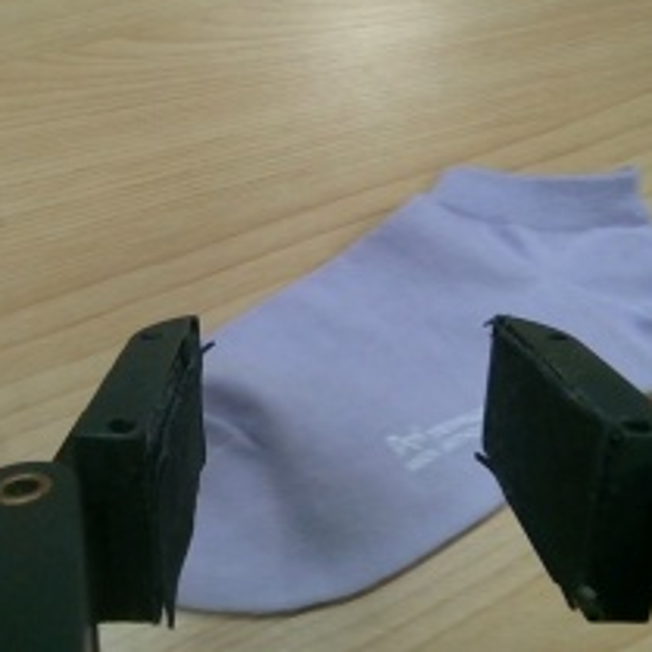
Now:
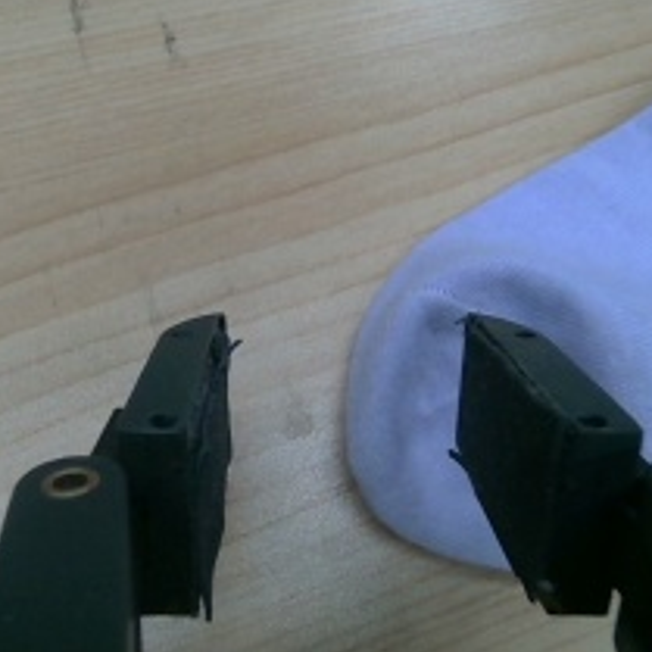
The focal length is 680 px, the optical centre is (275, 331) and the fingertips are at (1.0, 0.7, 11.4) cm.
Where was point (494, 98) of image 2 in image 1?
[245, 239]
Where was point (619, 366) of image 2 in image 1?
[293, 448]
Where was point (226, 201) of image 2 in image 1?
[25, 332]
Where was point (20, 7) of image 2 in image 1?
out of view
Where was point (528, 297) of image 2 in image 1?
[229, 400]
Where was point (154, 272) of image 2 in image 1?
out of view
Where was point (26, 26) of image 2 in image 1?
out of view
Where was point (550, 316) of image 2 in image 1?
[244, 413]
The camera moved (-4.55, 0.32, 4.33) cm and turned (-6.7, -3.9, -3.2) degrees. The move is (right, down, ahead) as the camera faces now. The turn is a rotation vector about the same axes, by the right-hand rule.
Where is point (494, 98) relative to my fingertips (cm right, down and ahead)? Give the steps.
In image 1: (245, 239)
Lens distortion: small
With the camera's turn undone = (245, 239) rotated by (6.7, 3.9, 3.2) degrees = (299, 156)
Parallax in x = 299 - 494 = -195 px
Pixels from centre = 299 - 275 = 24 px
Depth = (focal length × move right - pixels from centre × move ahead) / parallax = (680 × (-4.55) - 24 × 4.33) / (-195) = (-3094 - 103.92) / (-195) = -3197.92 / (-195) = 16.4 cm
Right of the camera = (x - centre x) × depth / focal length = (494 - 275) × 16.4 / 680 = 5.3 cm
Down from the camera = (y - centre y) × depth / focal length = (98 - 331) × 16.4 / 680 = -5.6 cm
Offset = (right, down, depth) - fingertips = (5.3, -5.6, 16.4) - (1.0, 0.7, 11.4) = (4.3, -6.3, 5.0) cm
Between the fingers? no
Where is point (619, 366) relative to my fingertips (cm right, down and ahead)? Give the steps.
In image 1: (293, 448)
Lens distortion: small
With the camera's turn undone = (293, 448) rotated by (6.7, 3.9, 3.2) degrees = (335, 370)
Parallax in x = 335 - 619 = -284 px
Pixels from centre = 335 - 275 = 60 px
Depth = (focal length × move right - pixels from centre × move ahead) / parallax = (680 × (-4.55) - 60 × 4.33) / (-284) = (-3094 - 259.8) / (-284) = -3353.8 / (-284) = 11.8 cm
Right of the camera = (x - centre x) × depth / focal length = (619 - 275) × 11.8 / 680 = 6.0 cm
Down from the camera = (y - centre y) × depth / focal length = (366 - 331) × 11.8 / 680 = 0.6 cm
Offset = (right, down, depth) - fingertips = (6.0, 0.6, 11.8) - (1.0, 0.7, 11.4) = (5.0, -0.1, 0.4) cm
Between the fingers? no
